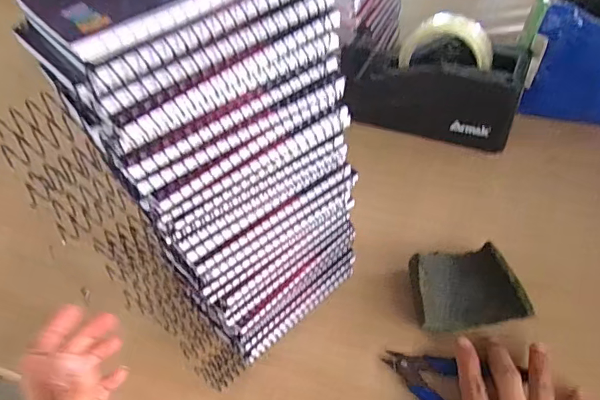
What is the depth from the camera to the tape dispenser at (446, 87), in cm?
50.5
